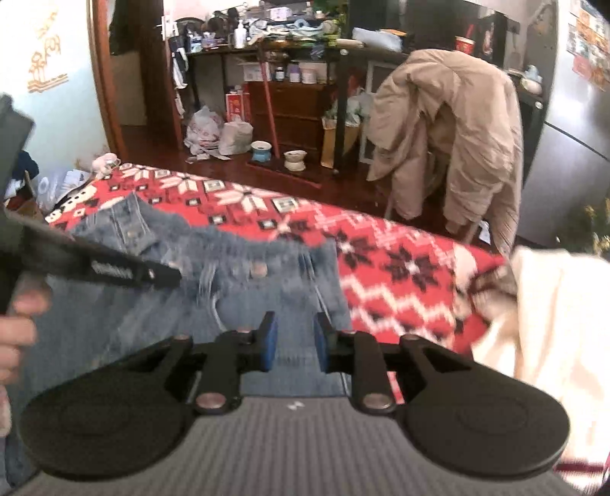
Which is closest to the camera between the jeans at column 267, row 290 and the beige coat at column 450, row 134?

The jeans is nearer.

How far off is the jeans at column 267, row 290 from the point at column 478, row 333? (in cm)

Looks like 21.5 centimeters.

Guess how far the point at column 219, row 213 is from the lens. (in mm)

Estimated at 378 millimeters.

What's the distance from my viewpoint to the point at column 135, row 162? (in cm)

Somewhere near 178.5 centimeters.

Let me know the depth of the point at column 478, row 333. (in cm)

It's 22.9 centimeters away.

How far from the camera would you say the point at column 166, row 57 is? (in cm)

It's roughly 142.5 centimeters from the lens.

